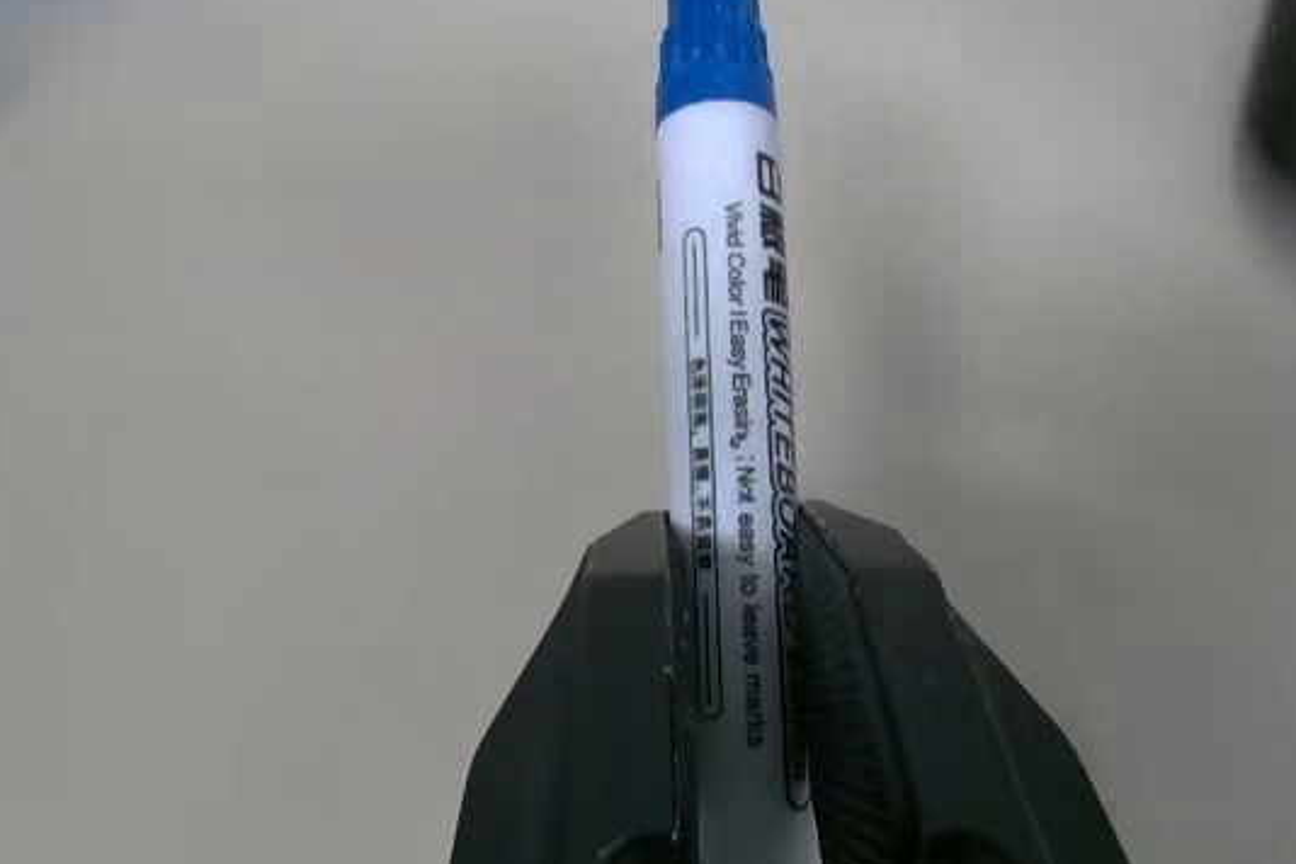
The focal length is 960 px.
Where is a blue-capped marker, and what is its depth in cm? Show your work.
Pixel: (724, 355)
Edges: (667, 455), (793, 449)
Apparent size = √((793 - 667)² + (455 - 449)²) = 126 px
Real size ≈ 1.2 cm
Distance = focal length × real size / apparent size = 960 × 1.2 / 126 = 9.1 cm
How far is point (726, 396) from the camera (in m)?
0.090
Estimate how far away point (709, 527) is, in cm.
8.8
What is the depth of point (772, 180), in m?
0.095
